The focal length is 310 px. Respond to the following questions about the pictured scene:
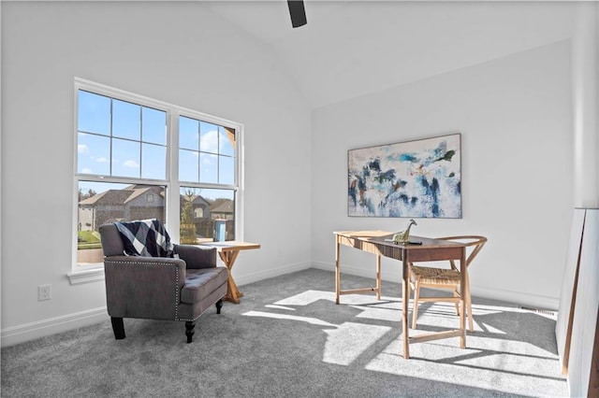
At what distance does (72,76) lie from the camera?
266cm

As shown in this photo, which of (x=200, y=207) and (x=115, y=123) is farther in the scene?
(x=200, y=207)

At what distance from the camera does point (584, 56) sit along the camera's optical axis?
2.13 metres

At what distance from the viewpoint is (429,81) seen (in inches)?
157

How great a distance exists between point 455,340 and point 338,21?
3764 millimetres

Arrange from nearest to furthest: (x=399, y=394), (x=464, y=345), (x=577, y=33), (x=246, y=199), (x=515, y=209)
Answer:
(x=399, y=394)
(x=464, y=345)
(x=577, y=33)
(x=515, y=209)
(x=246, y=199)

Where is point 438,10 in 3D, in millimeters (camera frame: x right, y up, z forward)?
(1538, 2086, 3408)

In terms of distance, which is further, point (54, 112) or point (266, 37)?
point (266, 37)

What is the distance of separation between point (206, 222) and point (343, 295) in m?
1.86

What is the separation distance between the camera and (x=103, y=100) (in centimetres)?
293

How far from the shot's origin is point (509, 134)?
3395 mm

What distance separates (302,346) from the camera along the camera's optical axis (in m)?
2.30

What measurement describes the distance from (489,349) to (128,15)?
14.0ft

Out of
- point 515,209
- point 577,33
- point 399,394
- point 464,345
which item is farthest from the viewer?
point 515,209

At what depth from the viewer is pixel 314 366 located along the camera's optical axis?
2012 mm

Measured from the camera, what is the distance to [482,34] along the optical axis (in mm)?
3389

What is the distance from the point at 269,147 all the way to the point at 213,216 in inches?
51.8

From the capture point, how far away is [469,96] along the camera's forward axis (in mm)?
3682

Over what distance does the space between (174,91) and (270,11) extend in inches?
63.3

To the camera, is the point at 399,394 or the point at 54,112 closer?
the point at 399,394

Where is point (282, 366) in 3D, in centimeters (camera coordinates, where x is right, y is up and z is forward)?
(-11, -109, 200)

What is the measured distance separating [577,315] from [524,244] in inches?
69.3

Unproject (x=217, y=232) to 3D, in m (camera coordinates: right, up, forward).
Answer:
(-1.04, -0.42, 3.90)
